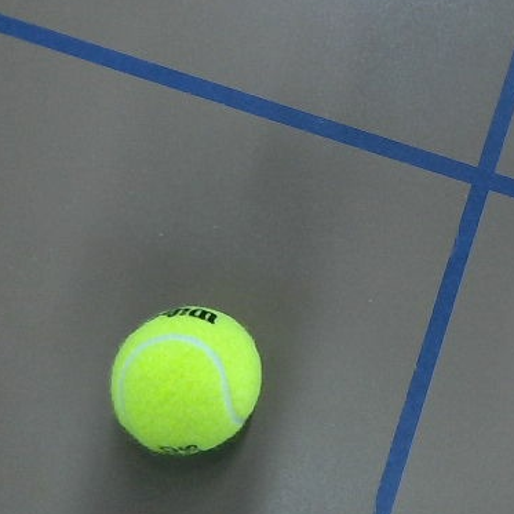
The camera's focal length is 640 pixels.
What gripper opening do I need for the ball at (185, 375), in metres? 0.067
